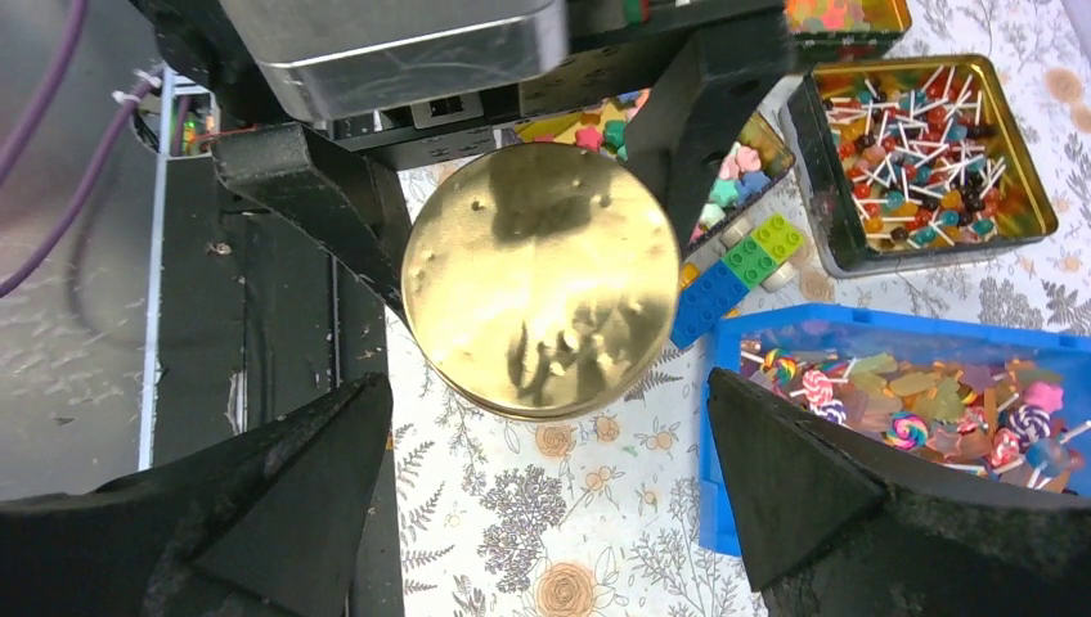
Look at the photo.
Who's farther from the camera here, the gold tin near (539,270) or the floral cloth near (547,508)? Answer in a sentence.
It's the floral cloth.
From this photo, how wide is the gold tin near (539,270)? Tell me briefly.
Close to 3.1 inches.
Let me check the distance from the gold tin near (539,270) to the floral cloth near (547,508). Tell me briefly.
Around 10.9 inches.
What depth does the camera see the blue bin near (861,333) at? Answer in a sentence.
It's roughly 13.7 inches from the lens.
